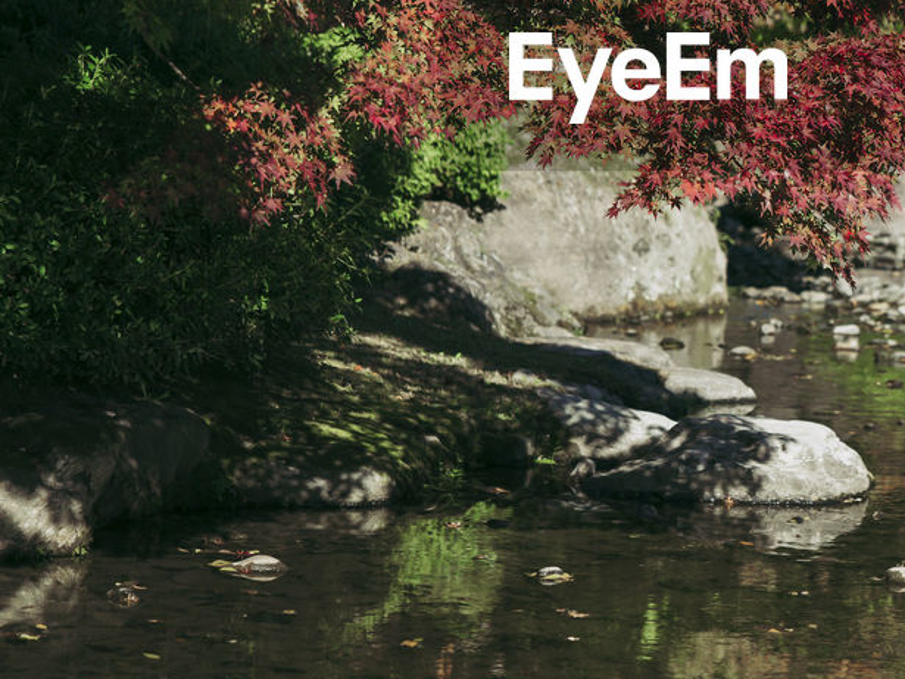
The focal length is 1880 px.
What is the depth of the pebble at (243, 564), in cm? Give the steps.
Endpoints: (210, 561), (285, 570)
Real size ≈ 35.7 cm
Size in pixels = √((285 − 210)² + (570 − 561)²) = 76 px
Depth = focal length × real size / size in pixels = 1880 × 35.7 / 76 = 883.1 cm
